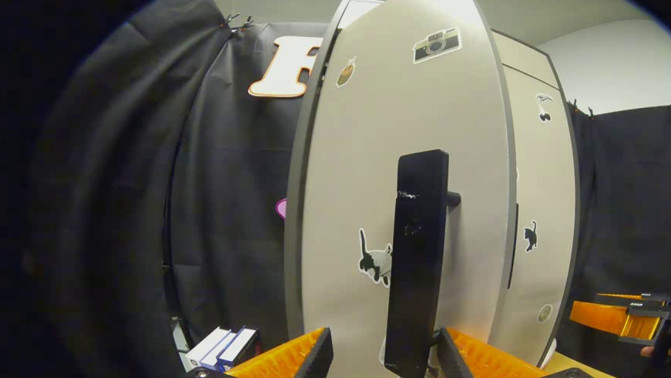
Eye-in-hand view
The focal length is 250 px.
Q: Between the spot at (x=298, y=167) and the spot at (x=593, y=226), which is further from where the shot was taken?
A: The spot at (x=593, y=226).
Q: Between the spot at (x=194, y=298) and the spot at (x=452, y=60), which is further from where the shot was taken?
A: The spot at (x=194, y=298).
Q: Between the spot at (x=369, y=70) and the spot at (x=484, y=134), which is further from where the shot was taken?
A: The spot at (x=369, y=70).
